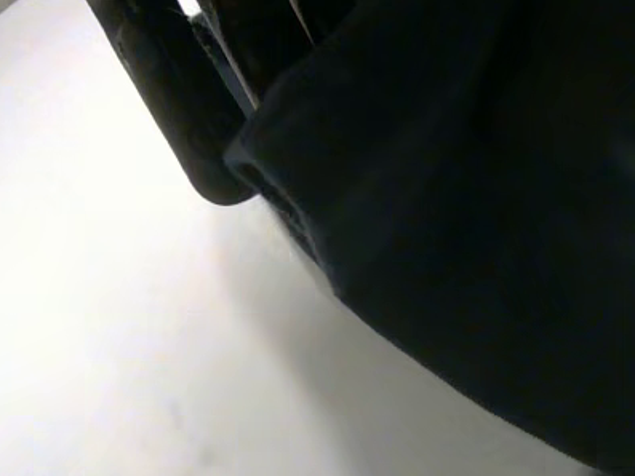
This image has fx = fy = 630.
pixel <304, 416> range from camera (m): 0.21
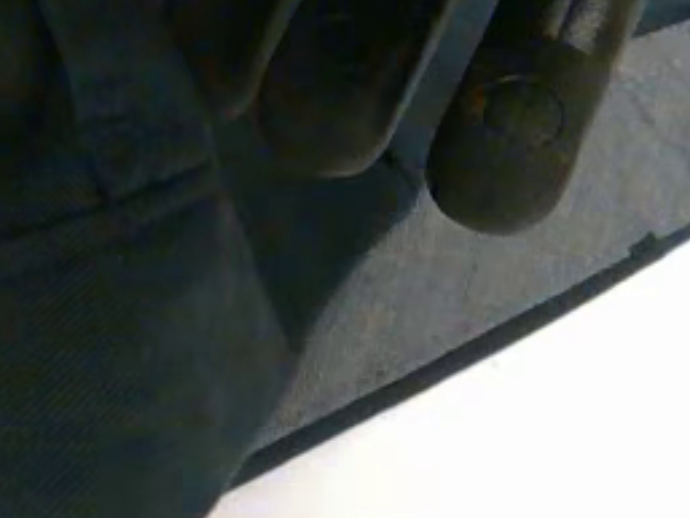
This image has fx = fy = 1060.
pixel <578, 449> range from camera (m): 0.19
